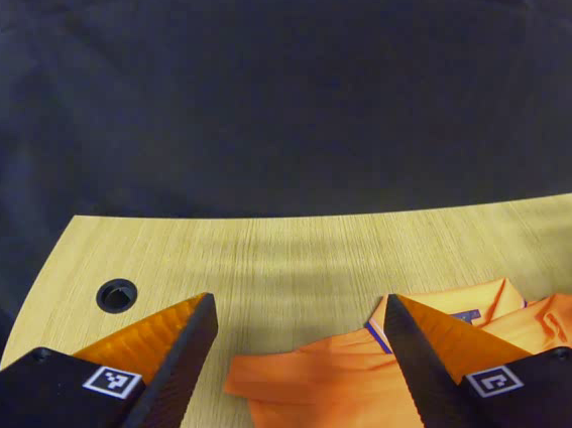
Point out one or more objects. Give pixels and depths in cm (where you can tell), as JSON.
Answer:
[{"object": "pale wooden table", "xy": [279, 265], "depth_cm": 37.8}, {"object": "orange shirt", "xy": [340, 416]}, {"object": "black cloth wall", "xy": [300, 95], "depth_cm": 29.9}]

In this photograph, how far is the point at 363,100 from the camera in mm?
304

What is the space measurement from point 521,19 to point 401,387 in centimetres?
42.6

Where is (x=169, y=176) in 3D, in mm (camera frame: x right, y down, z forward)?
(-148, -51, 390)

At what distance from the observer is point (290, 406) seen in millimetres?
247

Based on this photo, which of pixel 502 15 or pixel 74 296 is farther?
pixel 74 296

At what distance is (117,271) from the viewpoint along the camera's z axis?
385 mm

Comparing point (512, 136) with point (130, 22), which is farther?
point (512, 136)

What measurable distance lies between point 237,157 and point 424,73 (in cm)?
23.5

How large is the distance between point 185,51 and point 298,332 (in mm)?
336

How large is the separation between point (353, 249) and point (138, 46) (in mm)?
353

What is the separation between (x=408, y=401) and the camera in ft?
0.757

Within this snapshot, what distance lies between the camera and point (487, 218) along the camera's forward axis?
39.5 cm

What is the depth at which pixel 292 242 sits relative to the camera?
0.404m

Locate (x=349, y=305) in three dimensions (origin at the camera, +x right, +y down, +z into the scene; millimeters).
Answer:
(66, 113, 327)

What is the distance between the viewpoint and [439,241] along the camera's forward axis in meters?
0.379

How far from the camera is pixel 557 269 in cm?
30.2

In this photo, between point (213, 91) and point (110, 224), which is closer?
point (213, 91)
